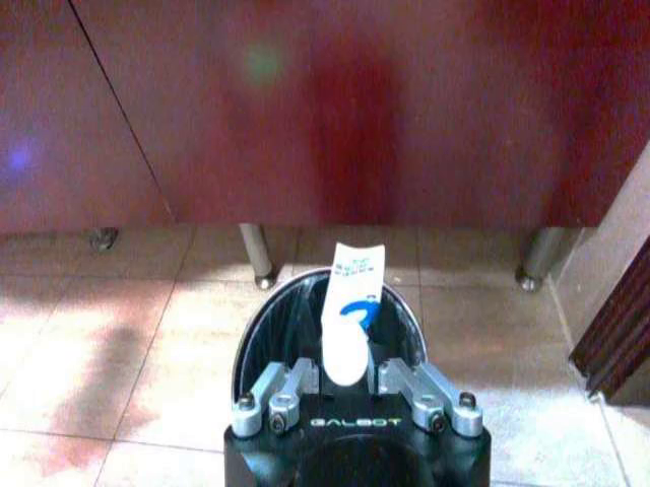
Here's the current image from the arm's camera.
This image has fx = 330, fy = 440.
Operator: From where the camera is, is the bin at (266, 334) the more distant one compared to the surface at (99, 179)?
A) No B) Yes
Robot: A)
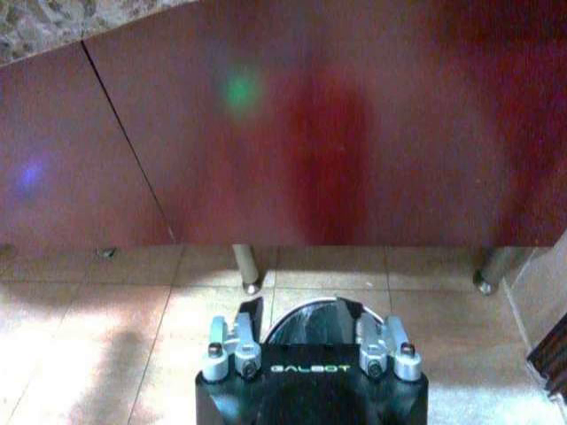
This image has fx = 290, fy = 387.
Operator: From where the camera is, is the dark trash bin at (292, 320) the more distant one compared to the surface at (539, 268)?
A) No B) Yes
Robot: A)
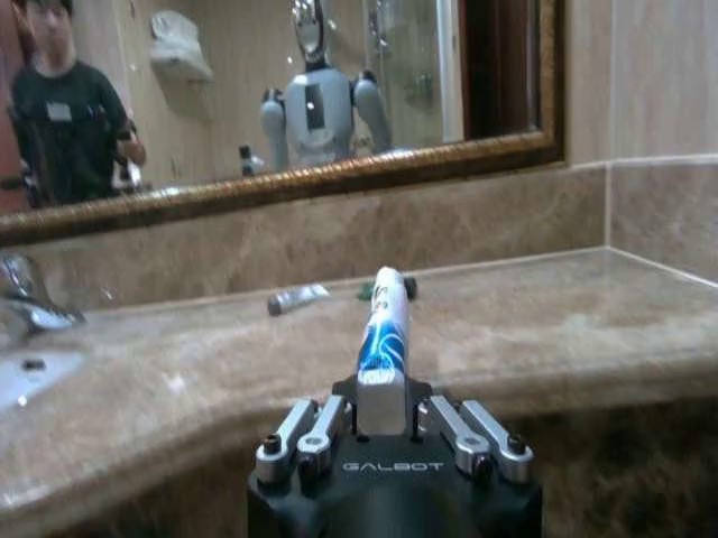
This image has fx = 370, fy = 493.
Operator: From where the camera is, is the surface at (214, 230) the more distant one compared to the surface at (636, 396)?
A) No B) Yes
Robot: B)
